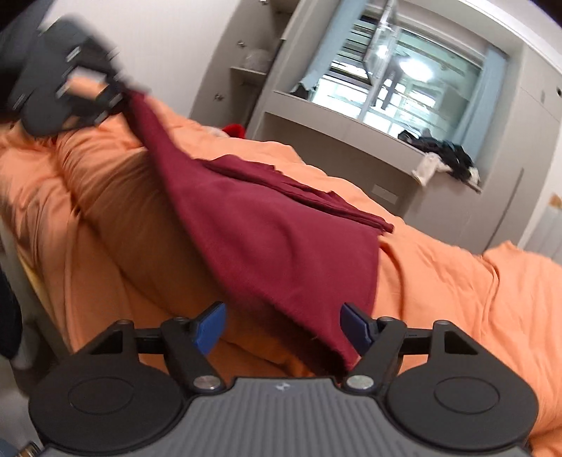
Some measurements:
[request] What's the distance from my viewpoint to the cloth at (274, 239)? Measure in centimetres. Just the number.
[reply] 24.3
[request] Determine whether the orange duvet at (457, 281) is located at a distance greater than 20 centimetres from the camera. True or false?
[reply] true
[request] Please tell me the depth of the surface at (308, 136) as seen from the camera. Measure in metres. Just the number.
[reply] 2.401
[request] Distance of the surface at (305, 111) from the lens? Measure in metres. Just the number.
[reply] 1.871
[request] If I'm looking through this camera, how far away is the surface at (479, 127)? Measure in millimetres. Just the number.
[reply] 1748
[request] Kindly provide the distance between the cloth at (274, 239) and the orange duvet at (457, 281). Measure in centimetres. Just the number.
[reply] 43.2
